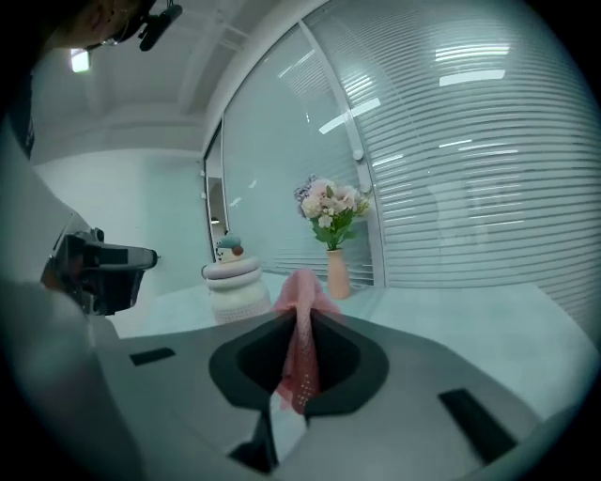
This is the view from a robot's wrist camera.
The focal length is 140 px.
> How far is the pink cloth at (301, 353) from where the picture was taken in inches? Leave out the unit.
3.4
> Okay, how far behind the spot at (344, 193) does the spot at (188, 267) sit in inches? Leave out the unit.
47.8
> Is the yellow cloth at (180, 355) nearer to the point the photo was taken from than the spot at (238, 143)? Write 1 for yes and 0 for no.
Not visible
